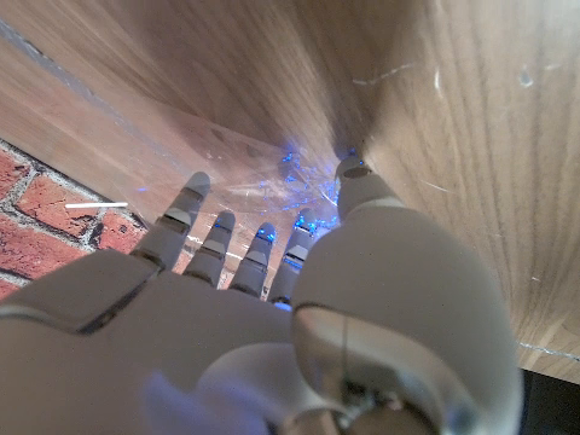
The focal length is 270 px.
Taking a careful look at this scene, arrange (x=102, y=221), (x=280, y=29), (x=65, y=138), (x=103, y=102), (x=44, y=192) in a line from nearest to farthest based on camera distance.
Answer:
(x=280, y=29) → (x=103, y=102) → (x=65, y=138) → (x=44, y=192) → (x=102, y=221)

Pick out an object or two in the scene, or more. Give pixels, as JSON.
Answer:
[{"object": "film", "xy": [233, 169]}]

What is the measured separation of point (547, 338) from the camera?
1.060 feet

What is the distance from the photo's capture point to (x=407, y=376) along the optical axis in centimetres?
4.5

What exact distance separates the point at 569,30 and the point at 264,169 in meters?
0.132

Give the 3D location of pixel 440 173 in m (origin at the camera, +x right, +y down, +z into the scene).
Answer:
(0.072, -0.020, 0.139)

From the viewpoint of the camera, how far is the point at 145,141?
201 millimetres

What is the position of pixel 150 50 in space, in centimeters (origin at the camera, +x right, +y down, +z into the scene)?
(-6.5, -7.2, 12.1)

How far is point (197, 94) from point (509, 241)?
195 millimetres

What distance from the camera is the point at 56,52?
0.140 meters

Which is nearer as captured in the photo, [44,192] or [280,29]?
[280,29]

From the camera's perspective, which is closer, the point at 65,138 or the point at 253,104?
the point at 253,104

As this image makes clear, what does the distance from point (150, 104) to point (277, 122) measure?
0.083 meters

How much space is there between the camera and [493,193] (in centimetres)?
14.1

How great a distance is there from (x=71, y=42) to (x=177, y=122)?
61 mm

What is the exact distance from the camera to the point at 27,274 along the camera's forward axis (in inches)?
12.95

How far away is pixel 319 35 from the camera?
3.77 inches

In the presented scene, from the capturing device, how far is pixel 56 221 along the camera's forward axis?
35.4 cm
